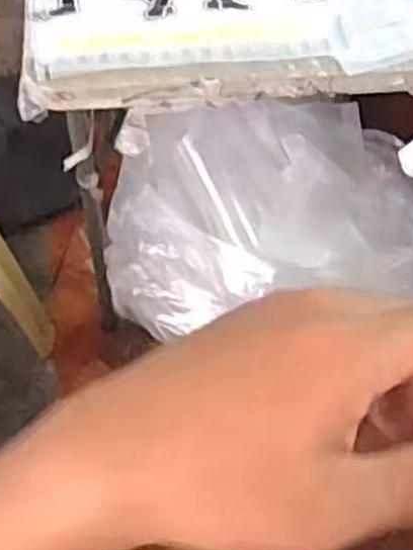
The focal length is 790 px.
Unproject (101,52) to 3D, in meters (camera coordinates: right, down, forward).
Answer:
(-0.128, -0.270, 0.951)

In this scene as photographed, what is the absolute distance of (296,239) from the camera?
119.4 centimetres

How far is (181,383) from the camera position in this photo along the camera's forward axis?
0.266 meters

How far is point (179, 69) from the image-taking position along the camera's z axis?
0.946 metres

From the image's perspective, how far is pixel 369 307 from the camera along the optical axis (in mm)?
270

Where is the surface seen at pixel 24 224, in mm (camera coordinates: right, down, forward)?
(-385, -113, 1757)

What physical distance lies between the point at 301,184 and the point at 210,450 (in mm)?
992

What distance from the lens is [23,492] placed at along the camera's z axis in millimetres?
270

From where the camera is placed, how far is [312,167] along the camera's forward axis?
1208 mm

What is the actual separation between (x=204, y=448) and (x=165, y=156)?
0.991 m

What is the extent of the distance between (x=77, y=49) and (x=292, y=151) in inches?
15.98

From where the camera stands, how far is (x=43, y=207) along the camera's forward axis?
1770 mm

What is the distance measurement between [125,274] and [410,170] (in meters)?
0.432

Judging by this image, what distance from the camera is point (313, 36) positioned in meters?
0.962

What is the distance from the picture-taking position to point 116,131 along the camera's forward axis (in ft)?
5.999

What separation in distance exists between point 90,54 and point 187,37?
120 millimetres

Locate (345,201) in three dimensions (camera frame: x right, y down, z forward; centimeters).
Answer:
(21.8, -11.4, 122.8)
